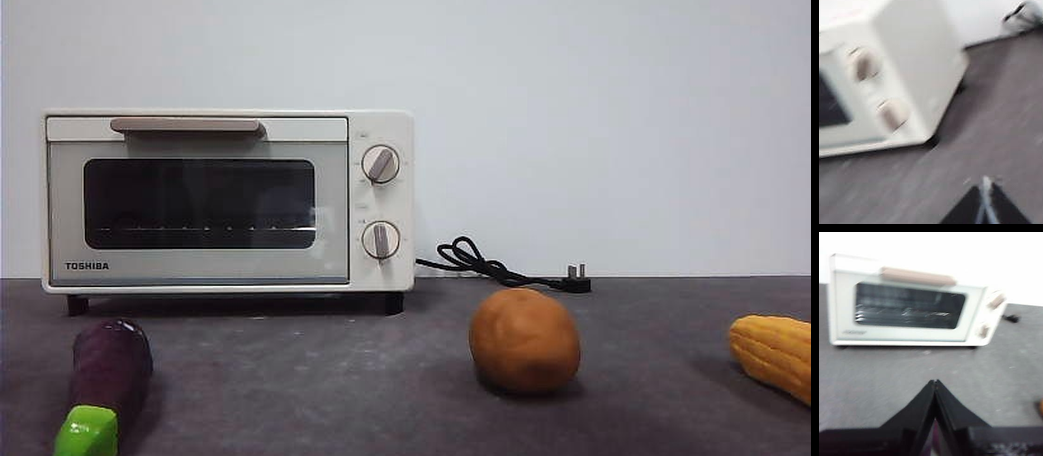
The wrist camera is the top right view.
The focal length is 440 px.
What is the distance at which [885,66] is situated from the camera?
52.9 cm

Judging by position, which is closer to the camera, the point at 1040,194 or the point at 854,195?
the point at 1040,194

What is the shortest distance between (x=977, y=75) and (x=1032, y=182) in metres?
0.302

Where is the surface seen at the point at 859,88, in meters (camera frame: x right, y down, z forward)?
(-0.087, -0.029, 0.556)

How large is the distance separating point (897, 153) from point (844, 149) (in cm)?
7.2

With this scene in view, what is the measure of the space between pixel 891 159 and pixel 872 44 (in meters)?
0.178

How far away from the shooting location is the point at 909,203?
1.732ft

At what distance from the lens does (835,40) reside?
524mm

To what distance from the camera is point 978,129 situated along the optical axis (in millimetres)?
602

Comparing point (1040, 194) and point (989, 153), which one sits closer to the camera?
point (1040, 194)

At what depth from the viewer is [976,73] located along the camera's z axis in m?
0.748

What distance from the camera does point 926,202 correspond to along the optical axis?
1.695ft

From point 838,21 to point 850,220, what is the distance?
23.3cm

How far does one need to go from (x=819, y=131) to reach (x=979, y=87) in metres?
0.247

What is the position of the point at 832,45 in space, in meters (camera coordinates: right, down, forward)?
(-0.112, -0.077, 0.529)

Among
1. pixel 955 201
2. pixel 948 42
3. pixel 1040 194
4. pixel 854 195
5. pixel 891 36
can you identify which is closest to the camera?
pixel 1040 194

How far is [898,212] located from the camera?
52.2cm

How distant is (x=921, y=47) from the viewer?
592 millimetres

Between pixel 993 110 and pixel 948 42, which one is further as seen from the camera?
pixel 948 42

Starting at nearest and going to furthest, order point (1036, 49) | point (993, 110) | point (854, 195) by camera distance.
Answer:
point (854, 195)
point (993, 110)
point (1036, 49)

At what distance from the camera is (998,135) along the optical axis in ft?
1.877

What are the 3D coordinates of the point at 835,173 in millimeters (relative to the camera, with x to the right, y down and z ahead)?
(-133, 86, 647)

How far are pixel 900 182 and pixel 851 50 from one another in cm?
17.3
